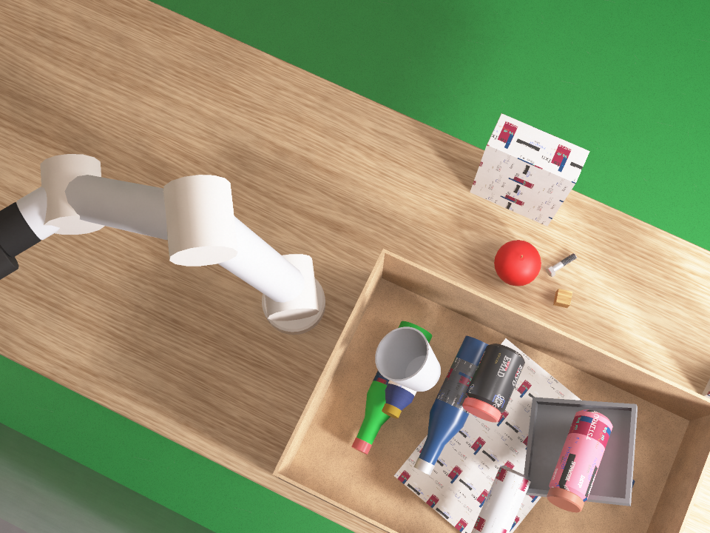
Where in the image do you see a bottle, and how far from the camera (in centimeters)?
(450, 403), 156.9 centimeters

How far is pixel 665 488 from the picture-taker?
163.7 centimetres

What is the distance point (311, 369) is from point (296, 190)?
33.3cm

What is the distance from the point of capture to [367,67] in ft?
9.419

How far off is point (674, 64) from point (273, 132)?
1567 mm

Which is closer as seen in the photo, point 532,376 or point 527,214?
point 532,376

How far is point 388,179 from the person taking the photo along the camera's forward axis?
179.4 cm

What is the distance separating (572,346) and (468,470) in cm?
27.0

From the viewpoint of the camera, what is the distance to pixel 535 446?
62.54 inches

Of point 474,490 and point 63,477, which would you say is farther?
point 63,477

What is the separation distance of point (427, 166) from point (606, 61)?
4.295 ft

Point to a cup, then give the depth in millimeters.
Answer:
(407, 359), 1587 millimeters

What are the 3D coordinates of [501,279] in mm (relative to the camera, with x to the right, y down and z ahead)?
(259, 23, 1722)

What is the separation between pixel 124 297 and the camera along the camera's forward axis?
1.735 meters

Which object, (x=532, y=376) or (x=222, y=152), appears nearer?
(x=532, y=376)

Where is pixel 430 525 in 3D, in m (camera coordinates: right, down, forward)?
(0.126, 0.435, 1.633)

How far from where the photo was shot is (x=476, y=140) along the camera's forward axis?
281.3cm

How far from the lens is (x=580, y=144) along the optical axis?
2.811m

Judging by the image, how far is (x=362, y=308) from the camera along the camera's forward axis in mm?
1648
